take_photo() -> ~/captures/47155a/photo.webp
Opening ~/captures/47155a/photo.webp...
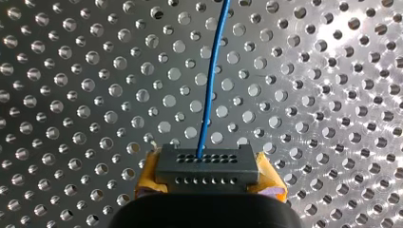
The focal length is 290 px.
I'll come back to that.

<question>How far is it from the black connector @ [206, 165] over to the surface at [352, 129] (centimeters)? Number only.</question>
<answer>14.6</answer>
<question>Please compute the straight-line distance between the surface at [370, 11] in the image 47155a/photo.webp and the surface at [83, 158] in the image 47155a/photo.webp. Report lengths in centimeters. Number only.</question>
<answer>23.7</answer>
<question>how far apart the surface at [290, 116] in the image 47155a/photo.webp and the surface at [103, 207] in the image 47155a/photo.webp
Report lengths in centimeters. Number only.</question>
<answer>15.7</answer>
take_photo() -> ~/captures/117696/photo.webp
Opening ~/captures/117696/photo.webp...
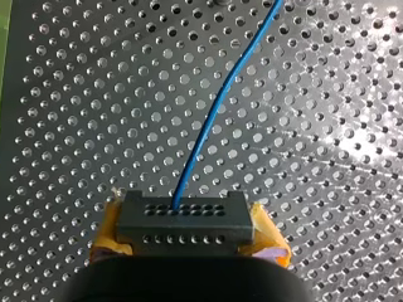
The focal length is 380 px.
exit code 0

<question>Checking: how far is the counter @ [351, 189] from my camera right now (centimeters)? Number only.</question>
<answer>37.0</answer>
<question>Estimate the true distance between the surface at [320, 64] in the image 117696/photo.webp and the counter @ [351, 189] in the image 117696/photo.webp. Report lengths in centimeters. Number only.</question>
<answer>12.1</answer>
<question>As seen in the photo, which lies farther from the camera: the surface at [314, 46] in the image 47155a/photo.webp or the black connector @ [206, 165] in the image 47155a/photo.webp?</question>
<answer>surface at [314, 46] in the image 47155a/photo.webp</answer>
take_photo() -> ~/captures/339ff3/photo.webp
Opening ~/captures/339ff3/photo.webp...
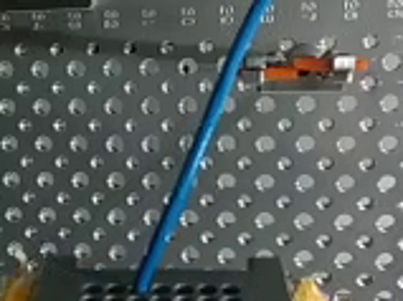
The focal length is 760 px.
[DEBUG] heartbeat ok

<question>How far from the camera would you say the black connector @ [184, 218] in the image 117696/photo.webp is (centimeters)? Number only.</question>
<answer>11.9</answer>
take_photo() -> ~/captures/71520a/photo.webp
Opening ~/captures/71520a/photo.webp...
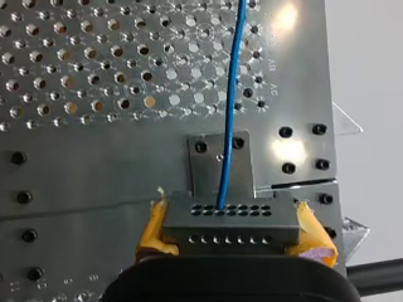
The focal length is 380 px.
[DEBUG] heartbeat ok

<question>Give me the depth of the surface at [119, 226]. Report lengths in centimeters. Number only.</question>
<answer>30.9</answer>
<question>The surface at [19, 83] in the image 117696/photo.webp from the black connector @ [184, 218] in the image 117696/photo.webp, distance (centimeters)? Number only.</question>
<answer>31.0</answer>
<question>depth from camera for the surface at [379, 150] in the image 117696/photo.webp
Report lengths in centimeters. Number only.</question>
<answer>36.6</answer>
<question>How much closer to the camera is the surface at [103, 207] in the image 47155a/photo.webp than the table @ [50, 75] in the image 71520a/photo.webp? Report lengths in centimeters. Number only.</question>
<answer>8.4</answer>
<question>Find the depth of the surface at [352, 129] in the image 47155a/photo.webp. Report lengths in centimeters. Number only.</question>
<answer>21.4</answer>
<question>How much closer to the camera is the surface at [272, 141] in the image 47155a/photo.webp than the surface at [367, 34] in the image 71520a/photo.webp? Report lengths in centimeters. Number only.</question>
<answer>15.7</answer>
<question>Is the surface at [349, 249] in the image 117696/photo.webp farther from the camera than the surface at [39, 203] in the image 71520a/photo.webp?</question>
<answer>Yes</answer>
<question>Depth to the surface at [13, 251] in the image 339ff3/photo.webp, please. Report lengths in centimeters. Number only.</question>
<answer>42.2</answer>
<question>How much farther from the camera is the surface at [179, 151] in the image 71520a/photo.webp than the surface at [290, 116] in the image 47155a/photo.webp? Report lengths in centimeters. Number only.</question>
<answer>9.8</answer>
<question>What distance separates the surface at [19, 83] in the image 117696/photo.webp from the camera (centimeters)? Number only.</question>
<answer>36.2</answer>
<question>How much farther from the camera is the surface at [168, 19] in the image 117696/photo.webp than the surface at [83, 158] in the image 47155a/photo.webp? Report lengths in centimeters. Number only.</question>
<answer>14.0</answer>
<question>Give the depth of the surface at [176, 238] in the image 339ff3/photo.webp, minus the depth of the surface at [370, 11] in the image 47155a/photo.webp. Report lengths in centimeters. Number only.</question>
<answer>19.9</answer>
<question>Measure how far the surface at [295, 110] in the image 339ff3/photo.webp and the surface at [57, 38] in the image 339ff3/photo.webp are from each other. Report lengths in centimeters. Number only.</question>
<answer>13.0</answer>
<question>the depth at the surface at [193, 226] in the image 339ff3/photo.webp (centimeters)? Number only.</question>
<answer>40.4</answer>
